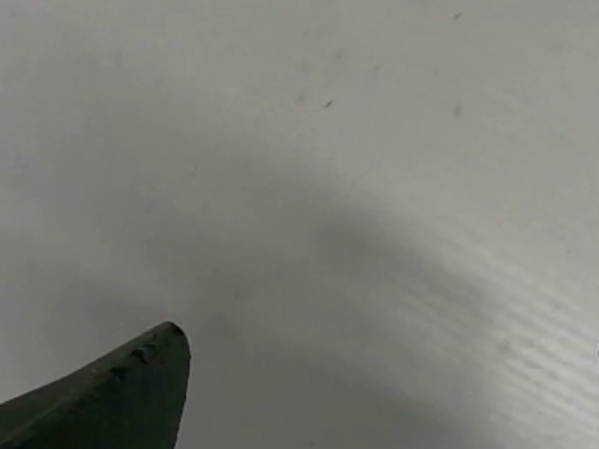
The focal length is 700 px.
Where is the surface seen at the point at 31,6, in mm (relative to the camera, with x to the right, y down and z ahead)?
(-87, -72, 244)

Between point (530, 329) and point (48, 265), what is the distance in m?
0.157

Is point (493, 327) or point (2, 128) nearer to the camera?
point (493, 327)

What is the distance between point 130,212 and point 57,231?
0.93 inches

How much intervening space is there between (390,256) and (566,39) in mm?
95

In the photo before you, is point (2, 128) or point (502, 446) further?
point (2, 128)

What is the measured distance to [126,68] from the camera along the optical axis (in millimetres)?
239

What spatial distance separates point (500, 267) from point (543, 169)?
0.117 feet

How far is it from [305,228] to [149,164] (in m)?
0.055

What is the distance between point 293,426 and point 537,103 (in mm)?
133

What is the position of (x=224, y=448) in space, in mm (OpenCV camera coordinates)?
(-23, 71, 225)

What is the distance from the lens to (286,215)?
230mm

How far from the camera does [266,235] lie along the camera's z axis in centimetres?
23.0

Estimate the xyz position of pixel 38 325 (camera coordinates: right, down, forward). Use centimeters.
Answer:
(-8.2, 3.2, 23.4)

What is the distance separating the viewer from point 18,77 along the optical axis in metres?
0.242

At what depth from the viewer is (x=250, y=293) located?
0.229 meters

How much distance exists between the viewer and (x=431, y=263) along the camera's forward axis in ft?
0.737

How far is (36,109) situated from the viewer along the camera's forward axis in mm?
241

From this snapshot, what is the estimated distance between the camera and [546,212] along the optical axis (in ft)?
0.731

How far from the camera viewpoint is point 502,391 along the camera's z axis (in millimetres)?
219
